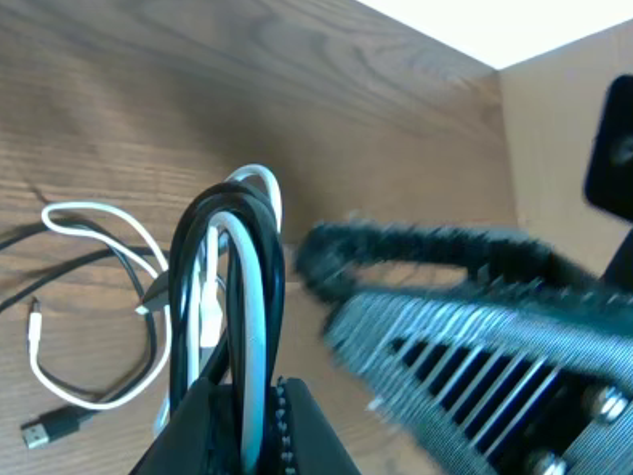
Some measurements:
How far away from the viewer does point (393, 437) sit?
About 23.1in from the camera.
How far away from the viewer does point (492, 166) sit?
About 33.7in from the camera.
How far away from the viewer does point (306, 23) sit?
About 22.3in from the camera.
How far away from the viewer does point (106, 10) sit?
About 15.2in from the camera.
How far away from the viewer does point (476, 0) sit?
About 27.7in from the camera.
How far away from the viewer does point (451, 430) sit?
About 5.0in from the camera.
